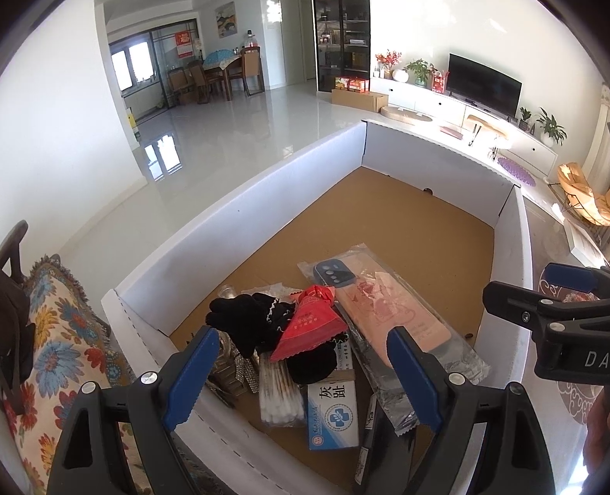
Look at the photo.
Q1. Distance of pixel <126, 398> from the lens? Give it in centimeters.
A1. About 5.0 centimeters

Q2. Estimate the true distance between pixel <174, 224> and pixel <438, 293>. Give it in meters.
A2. About 1.395 meters

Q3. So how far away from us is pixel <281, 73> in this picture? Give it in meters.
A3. About 3.466 meters

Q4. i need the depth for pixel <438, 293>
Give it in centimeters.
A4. About 24.7 centimeters

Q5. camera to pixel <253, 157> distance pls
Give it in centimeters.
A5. About 175.9 centimeters

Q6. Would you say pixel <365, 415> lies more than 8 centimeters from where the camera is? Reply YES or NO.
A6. YES

